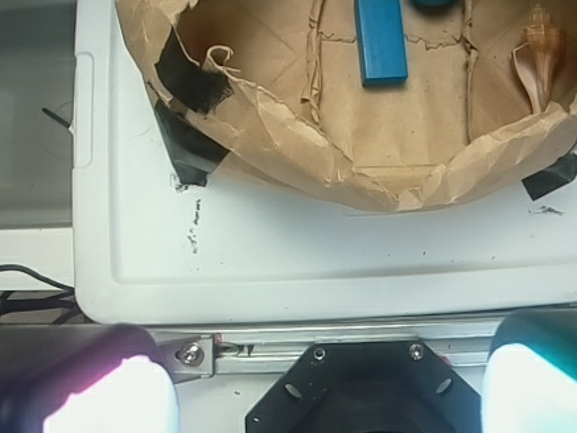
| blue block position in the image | 380,37 |
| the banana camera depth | Not in frame. |
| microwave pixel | No microwave in this image. |
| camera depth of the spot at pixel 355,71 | 296 millimetres. |
